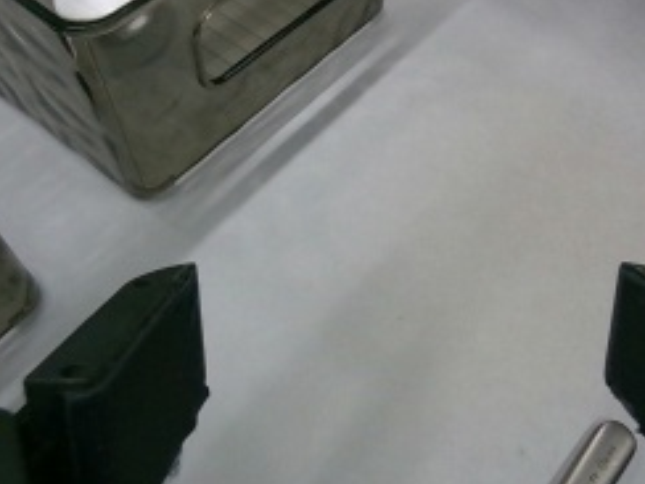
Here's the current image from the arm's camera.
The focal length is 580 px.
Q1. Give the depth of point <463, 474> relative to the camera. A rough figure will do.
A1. 166 mm

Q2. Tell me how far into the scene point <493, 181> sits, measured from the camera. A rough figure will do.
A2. 222 mm

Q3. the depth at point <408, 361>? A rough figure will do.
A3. 184 mm

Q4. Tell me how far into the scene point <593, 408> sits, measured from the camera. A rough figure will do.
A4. 177 mm

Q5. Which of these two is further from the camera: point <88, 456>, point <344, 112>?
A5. point <344, 112>

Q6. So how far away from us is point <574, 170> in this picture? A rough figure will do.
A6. 227 mm

